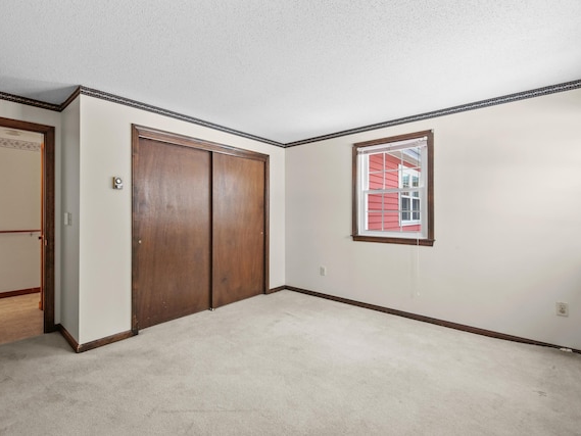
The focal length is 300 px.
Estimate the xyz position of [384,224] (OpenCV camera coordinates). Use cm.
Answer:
(124, 8, 401)

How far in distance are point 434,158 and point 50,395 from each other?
3.98 m

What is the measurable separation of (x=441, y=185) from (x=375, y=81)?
4.75 feet

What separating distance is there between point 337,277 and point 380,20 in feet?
10.3

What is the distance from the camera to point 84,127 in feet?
8.73

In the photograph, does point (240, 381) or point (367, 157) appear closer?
point (240, 381)

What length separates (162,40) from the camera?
77.8 inches

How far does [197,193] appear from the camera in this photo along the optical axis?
12.1 ft

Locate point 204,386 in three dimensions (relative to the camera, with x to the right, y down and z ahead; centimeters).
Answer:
(-61, 119, 211)

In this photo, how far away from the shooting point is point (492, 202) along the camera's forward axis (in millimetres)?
3071

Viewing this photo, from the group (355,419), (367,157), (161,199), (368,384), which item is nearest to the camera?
(355,419)

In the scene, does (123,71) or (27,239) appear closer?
(123,71)

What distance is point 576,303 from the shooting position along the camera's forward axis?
106 inches

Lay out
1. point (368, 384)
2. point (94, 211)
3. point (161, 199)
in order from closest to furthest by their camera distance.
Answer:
point (368, 384), point (94, 211), point (161, 199)

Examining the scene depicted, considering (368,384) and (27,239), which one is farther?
(27,239)

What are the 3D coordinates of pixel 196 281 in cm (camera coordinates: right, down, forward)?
(-116, 78, 369)

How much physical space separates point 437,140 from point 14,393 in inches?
169

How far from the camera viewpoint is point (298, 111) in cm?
336

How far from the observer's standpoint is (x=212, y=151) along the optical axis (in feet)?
12.6

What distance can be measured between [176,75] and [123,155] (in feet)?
3.30

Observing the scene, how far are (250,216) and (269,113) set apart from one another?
1.55 m

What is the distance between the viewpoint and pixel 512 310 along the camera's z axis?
2970 millimetres

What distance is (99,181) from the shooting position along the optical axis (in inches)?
109
